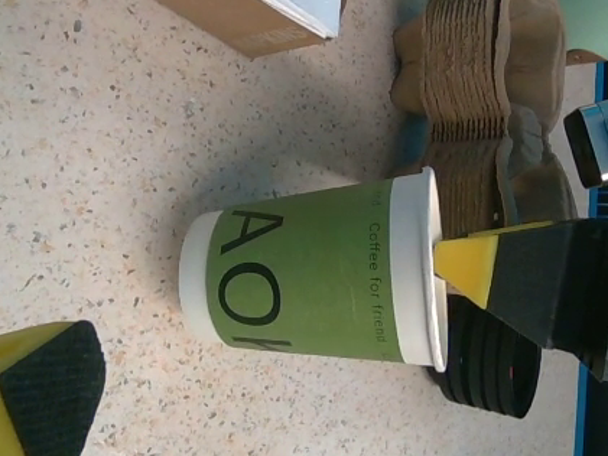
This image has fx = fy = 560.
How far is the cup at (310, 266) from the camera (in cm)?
23.4
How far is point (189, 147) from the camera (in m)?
0.281
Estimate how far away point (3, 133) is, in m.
0.215
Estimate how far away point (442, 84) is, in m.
0.365
